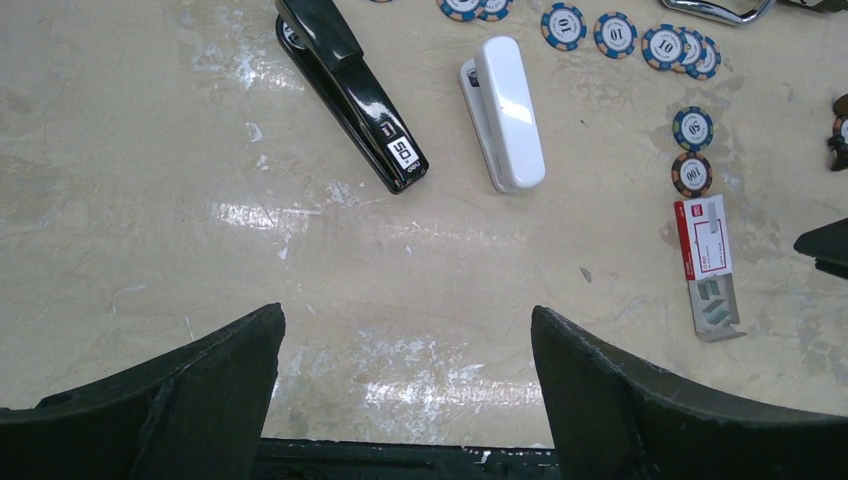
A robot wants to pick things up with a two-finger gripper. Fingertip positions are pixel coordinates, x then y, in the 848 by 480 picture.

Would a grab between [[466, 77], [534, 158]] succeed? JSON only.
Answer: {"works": false, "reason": "too_narrow"}

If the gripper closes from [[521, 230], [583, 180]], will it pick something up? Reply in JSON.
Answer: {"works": false, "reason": "misses"}

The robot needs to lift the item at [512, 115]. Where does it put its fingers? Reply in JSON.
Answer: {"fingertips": [[450, 122], [548, 114]]}

